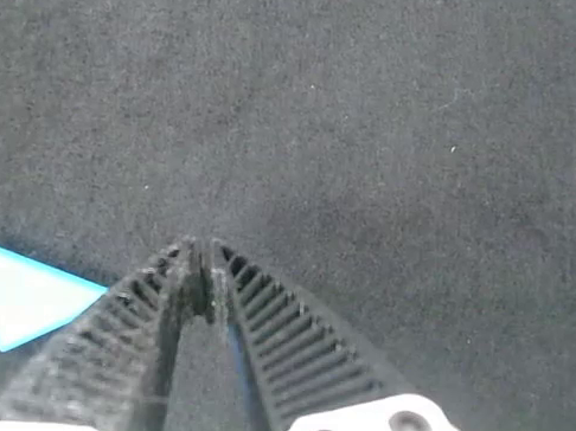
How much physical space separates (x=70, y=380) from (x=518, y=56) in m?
0.161

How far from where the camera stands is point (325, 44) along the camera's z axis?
168 mm

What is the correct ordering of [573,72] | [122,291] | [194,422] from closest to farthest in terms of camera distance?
[122,291] < [194,422] < [573,72]

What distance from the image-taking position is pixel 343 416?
79mm

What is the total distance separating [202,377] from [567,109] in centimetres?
14.1

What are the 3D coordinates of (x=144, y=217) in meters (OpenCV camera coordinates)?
(-0.043, 0.001, 0.157)

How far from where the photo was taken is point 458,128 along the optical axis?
17.0cm

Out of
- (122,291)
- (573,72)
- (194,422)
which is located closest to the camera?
(122,291)

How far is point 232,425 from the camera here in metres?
0.154

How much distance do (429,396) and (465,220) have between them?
5.3cm

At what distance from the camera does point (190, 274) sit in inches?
4.58

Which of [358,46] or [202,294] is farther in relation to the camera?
[358,46]

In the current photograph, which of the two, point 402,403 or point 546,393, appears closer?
point 402,403

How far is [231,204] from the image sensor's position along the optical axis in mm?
160

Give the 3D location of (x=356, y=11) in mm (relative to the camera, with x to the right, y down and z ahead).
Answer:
(22, -66, 170)

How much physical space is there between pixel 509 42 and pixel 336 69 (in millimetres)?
58

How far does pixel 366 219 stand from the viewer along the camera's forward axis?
0.538ft

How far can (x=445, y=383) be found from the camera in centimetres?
16.2

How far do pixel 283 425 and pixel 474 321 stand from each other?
10.1 cm

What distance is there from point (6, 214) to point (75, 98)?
40 millimetres

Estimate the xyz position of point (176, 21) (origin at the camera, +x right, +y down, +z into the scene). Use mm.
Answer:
(-35, -61, 164)

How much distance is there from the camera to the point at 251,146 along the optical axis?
16.2 cm
